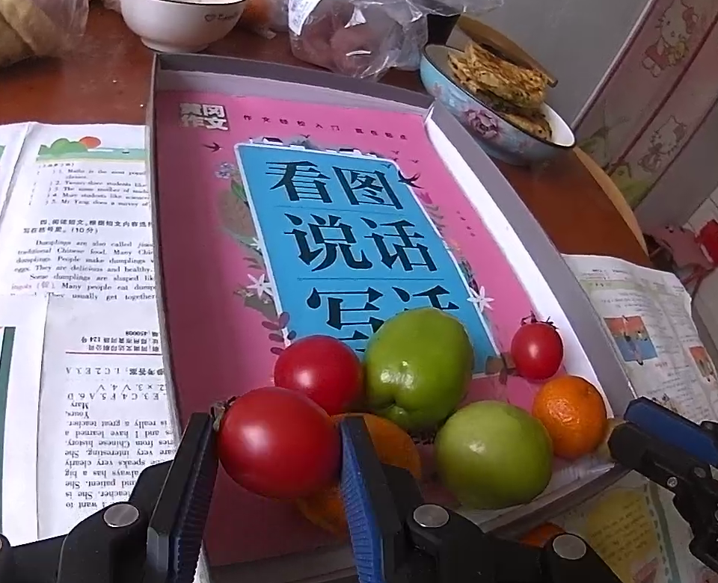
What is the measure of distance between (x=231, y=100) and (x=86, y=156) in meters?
0.111

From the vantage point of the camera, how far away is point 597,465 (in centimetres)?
19.8

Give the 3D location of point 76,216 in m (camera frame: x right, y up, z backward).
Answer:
(-0.138, 0.039, -0.196)

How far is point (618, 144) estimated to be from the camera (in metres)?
1.717

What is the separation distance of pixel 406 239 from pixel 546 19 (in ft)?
4.475

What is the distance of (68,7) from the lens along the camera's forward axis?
257mm

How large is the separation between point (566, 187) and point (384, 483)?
0.474 metres

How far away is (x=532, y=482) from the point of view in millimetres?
153

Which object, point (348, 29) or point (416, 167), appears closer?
point (416, 167)

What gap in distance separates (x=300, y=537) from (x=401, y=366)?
2.71 inches

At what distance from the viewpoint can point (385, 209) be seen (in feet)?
0.906

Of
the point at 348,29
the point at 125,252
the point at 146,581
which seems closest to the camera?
the point at 146,581

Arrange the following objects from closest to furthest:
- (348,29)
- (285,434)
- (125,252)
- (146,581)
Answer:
(146,581)
(285,434)
(125,252)
(348,29)

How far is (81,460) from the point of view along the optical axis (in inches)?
5.20

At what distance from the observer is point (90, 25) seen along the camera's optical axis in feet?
1.092

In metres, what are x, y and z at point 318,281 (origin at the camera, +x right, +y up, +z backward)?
(-0.019, 0.005, -0.215)

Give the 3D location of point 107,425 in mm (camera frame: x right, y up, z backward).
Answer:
(-90, -49, -144)

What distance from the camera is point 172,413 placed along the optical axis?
121mm

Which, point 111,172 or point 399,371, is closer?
point 399,371

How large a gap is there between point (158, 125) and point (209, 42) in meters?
0.150

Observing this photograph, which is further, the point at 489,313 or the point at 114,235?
the point at 489,313

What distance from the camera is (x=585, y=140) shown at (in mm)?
1655

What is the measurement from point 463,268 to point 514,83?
25.1cm
